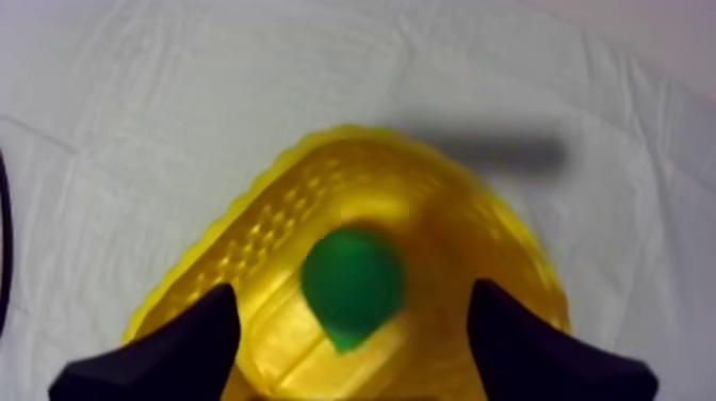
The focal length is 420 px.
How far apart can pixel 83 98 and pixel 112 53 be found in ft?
0.152

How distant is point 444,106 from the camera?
28.5 centimetres

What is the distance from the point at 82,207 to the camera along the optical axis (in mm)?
281

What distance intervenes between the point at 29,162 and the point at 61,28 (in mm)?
134

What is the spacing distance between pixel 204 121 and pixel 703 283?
44.0 cm

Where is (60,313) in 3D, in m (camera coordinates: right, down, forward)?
(-0.266, 0.096, 0.274)

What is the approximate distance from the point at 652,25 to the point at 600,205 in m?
0.161

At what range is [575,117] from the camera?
284 mm

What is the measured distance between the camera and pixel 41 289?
275mm

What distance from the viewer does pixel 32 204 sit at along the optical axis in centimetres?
28.1

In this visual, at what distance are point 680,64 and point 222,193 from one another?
1.287 feet

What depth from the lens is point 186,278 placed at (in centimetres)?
18.3

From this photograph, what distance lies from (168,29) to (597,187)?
14.28 inches

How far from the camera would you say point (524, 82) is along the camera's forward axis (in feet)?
0.938

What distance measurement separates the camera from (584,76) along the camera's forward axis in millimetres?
287

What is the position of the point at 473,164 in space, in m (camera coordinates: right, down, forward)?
(0.072, -0.026, 0.282)

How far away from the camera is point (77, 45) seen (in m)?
0.292

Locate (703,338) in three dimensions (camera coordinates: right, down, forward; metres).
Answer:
(0.304, 0.124, 0.271)
